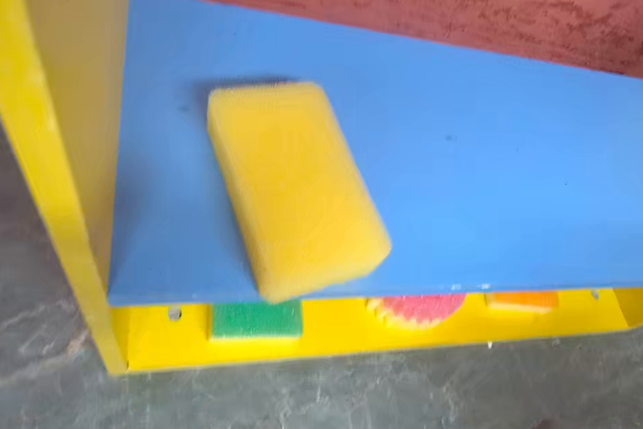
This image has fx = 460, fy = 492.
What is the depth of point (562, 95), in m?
0.40
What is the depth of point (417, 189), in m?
0.30
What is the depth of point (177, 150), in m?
0.26
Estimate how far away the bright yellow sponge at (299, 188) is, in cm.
25.2
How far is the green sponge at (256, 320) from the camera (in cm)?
34.2
